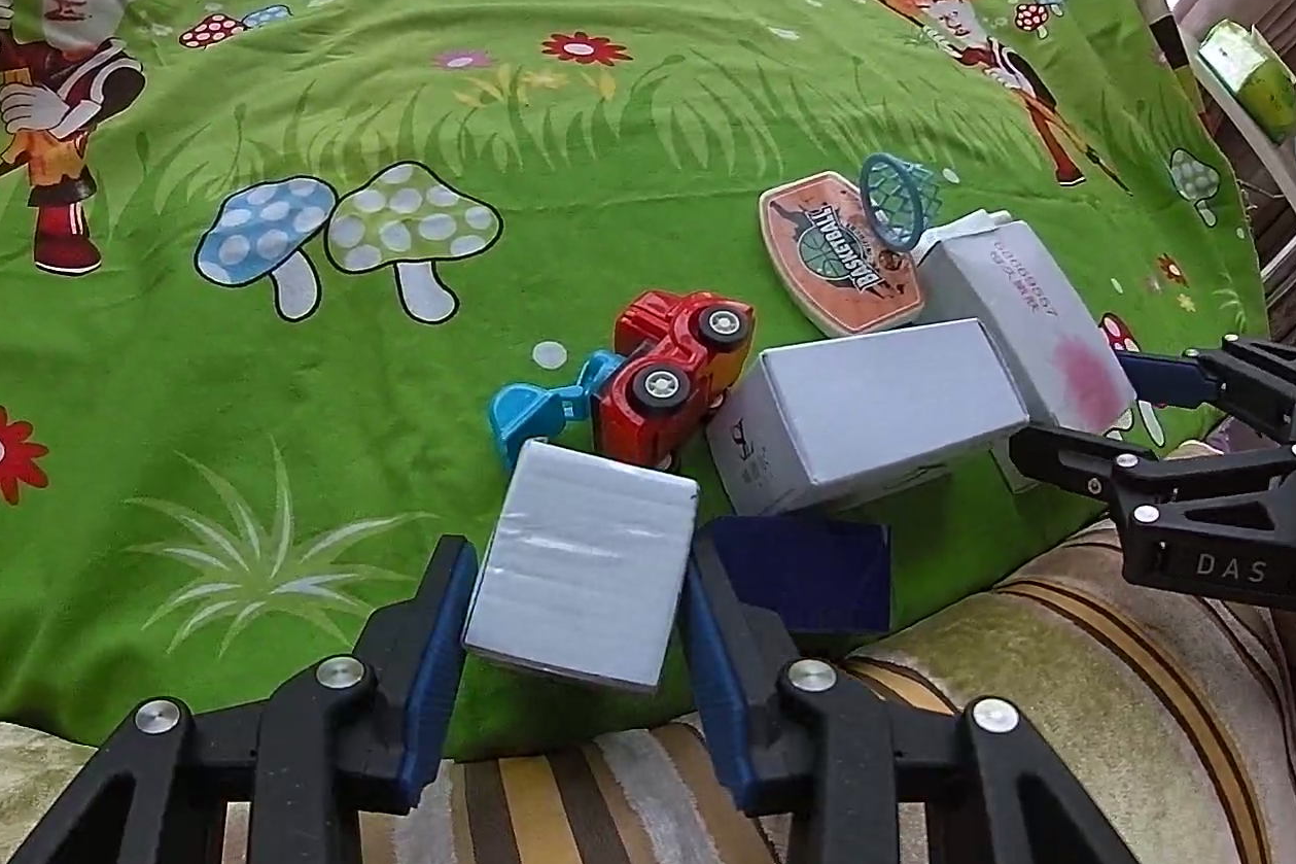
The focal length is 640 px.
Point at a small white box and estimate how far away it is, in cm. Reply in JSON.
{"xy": [584, 582], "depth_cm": 10.5}
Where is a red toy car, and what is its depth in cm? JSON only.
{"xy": [666, 376], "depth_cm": 14.6}
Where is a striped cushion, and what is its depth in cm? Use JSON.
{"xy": [584, 860], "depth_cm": 8.6}
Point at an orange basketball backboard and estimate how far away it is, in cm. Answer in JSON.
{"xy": [841, 263], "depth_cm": 20.2}
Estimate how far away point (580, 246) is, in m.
0.208
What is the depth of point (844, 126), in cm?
26.3
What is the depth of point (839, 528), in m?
0.145
